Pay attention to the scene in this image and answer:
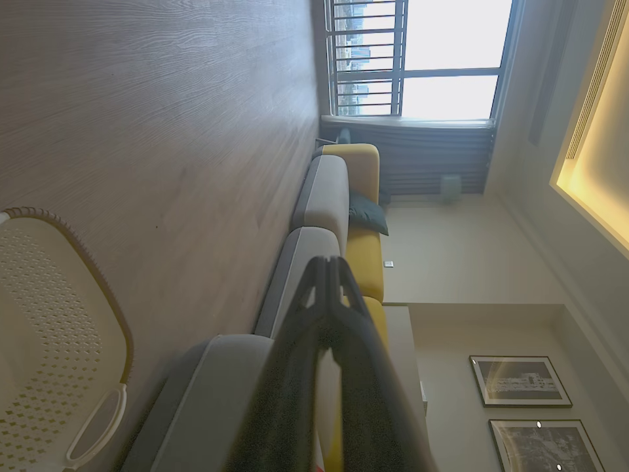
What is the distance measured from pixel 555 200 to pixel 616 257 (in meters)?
0.90

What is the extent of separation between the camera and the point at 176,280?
893 mm

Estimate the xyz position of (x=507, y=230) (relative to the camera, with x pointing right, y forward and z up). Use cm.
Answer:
(219.4, 350.9, 6.1)

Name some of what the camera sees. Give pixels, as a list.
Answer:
- barred window [423,59]

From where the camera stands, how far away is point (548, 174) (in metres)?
3.28

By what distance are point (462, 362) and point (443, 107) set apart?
9.369 feet

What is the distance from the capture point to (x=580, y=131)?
3.00 meters

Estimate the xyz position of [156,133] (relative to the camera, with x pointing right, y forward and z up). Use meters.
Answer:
(-0.391, 0.806, 0.254)

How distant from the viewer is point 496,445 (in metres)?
2.19

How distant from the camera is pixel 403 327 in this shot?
2450 mm

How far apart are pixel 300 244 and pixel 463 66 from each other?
314.2cm

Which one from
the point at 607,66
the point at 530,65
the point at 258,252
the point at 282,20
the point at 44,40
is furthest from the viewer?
the point at 530,65

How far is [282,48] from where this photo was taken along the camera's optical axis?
2006 mm

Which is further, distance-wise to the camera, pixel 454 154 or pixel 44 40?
pixel 454 154

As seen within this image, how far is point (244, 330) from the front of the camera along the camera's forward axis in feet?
4.50

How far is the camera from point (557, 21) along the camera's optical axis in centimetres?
292.9

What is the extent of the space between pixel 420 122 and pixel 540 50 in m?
1.40

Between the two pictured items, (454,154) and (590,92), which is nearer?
(590,92)
